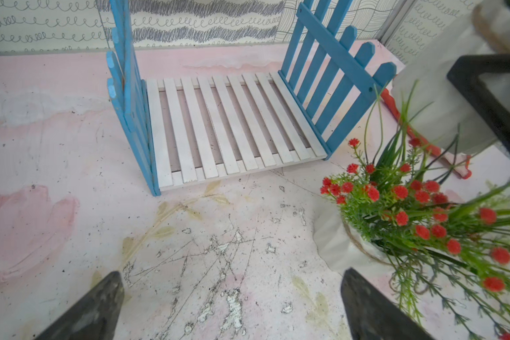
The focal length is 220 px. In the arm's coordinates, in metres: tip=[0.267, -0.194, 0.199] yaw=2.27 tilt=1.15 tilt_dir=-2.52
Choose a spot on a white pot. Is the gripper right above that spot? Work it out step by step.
White pot: pixel (341, 254)
Where the gripper would land: (207, 321)
Offset right in the picture ≈ 0.151 m
Offset up in the picture ≈ 0.060 m
Picture right, in the arm's axes = (cos(yaw), sin(yaw)) = (cos(2.27), sin(2.27)) = (-0.644, 0.765)
Picture up, in the arm's axes = (-sin(yaw), cos(yaw)) = (-0.765, -0.644)
Move = offset right * picture right + offset up * picture up = 0.151 * (-0.644, 0.765) + 0.060 * (-0.765, -0.644) = (-0.143, 0.077) m
New position = tip + move = (0.267, -0.194) + (-0.143, 0.077) = (0.124, -0.117) m
Length of the move = sqrt((-0.143)^2 + 0.077^2) = 0.162 m
Lined up (within 0.02 m)? 0.162 >= 0.02, so no
